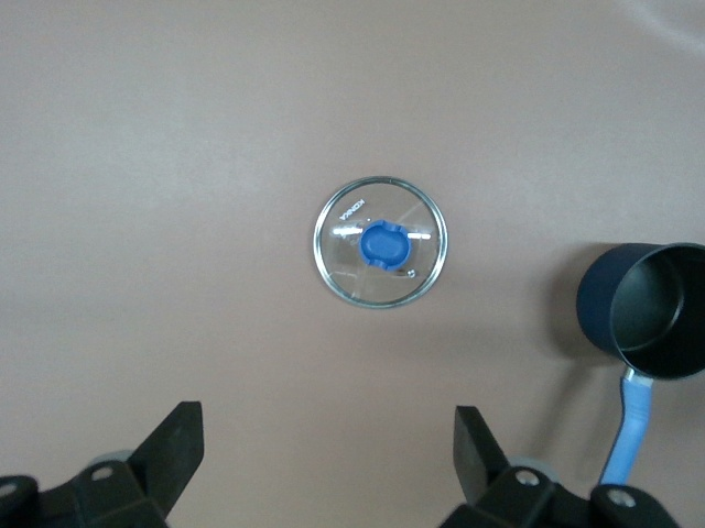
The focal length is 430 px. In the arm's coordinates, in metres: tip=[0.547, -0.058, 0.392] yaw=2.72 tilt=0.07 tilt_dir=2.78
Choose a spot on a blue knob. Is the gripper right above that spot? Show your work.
Blue knob: pixel (386, 246)
Spot straight below the gripper: (328, 291)
Error right in the picture ≈ 0.070 m
Error up in the picture ≈ 0.058 m
Picture right, in the arm's axes = (cos(yaw), sin(yaw)) = (cos(2.72), sin(2.72)) = (-0.912, 0.409)
Picture up, in the arm's axes = (-sin(yaw), cos(yaw)) = (-0.409, -0.912)
Move = error right × picture right + error up × picture up = 0.070 × (-0.912, 0.409) + 0.058 × (-0.409, -0.912) = (-0.088, -0.024) m
Goal = tip + move = (0.547, -0.058) + (-0.088, -0.024) = (0.459, -0.082) m
Distance to move = √((-0.088)² + (-0.024)²) = 0.091 m
Lined up (within 0.02 m)? 0.091 ≥ 0.02, so no
